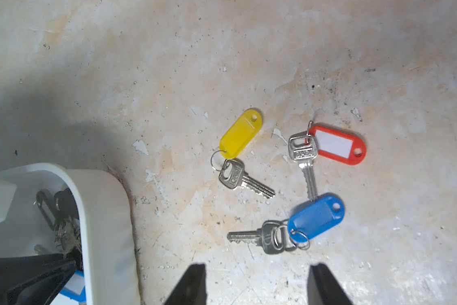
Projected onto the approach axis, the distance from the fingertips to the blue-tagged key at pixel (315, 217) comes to 10.5 cm.
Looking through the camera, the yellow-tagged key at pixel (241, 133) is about 24.5 cm away.
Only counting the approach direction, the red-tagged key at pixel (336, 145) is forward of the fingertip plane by 12.9 cm.
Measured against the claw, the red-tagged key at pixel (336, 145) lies right.
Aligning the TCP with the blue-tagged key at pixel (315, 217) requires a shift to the right.
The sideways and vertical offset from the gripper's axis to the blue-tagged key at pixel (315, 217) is 5.5 cm right and 7.3 cm down.
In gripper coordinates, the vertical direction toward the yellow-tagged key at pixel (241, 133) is down.
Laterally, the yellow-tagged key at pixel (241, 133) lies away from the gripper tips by 0.6 cm left.
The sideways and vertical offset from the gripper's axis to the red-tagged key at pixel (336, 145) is 7.2 cm right and 2.5 cm down.
